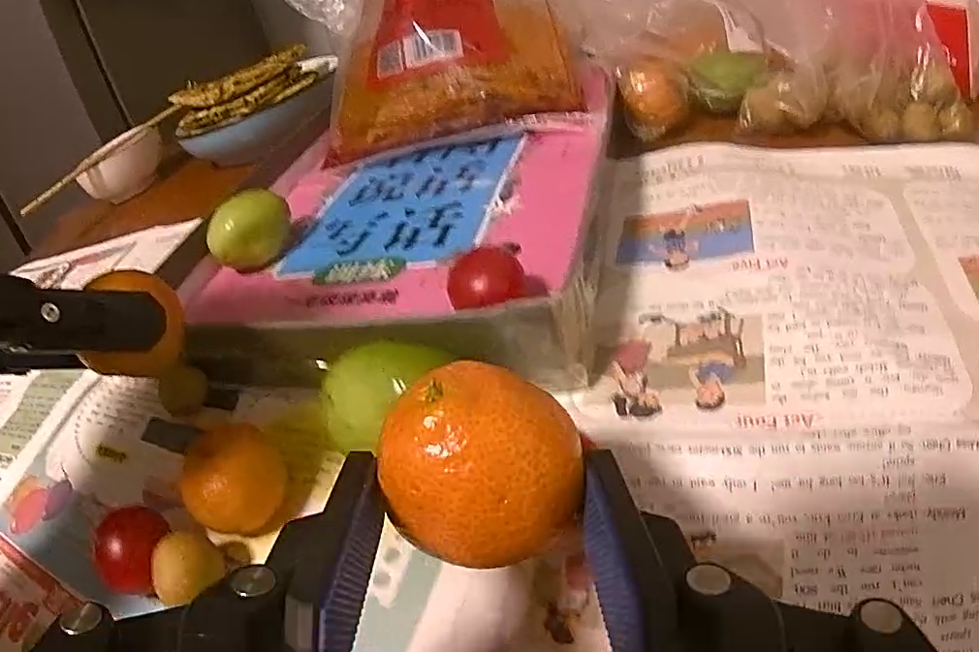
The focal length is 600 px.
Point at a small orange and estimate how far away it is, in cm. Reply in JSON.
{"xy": [476, 450], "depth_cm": 10.0}
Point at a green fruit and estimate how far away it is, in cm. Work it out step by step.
Location: (363, 381)
Edge pixels: (328, 433), (409, 342)
Size in the image = √((409 - 328)² + (433 - 342)²) = 122 px
True size ≈ 3.8 cm
Depth = focal length · true size / size in the image = 600 · 3.8 / 122 = 18.7 cm
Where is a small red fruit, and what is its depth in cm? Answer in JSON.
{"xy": [126, 539], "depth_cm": 16.2}
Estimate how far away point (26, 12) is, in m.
0.705
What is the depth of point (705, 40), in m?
0.304
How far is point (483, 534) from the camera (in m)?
0.100
